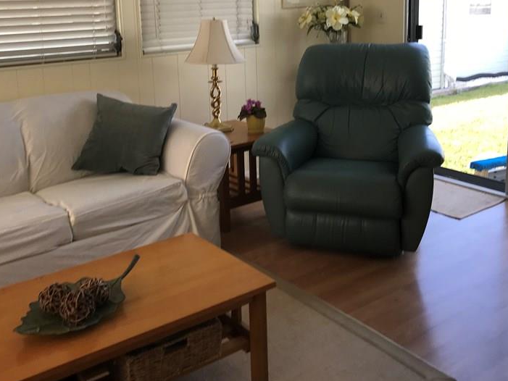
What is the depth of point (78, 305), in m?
1.734
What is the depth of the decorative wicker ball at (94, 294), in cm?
177.6
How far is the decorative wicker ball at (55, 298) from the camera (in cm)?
185.7
